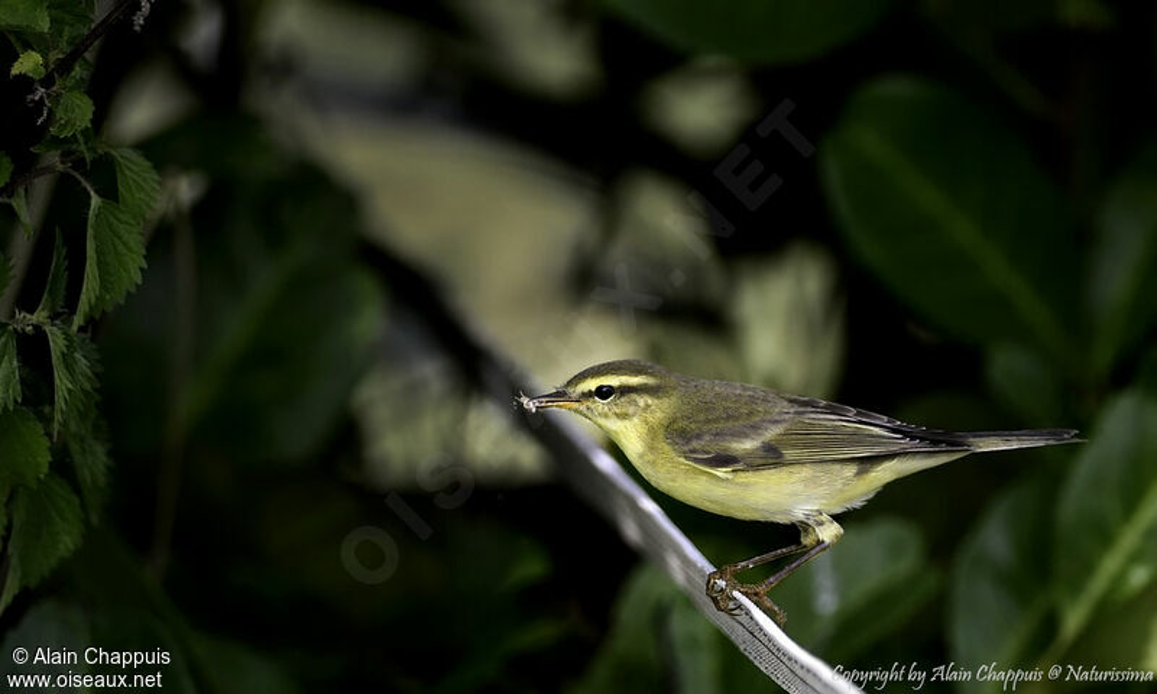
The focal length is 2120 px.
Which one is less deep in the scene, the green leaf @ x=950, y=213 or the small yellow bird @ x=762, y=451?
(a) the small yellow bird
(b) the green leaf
a
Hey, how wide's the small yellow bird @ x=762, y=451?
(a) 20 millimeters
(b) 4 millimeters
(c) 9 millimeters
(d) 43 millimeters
d
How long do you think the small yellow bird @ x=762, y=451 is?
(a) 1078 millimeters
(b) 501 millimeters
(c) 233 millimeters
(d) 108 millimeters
d
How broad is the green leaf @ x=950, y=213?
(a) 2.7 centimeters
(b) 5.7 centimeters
b
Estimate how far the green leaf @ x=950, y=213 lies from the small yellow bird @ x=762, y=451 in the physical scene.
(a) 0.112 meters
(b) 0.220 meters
b
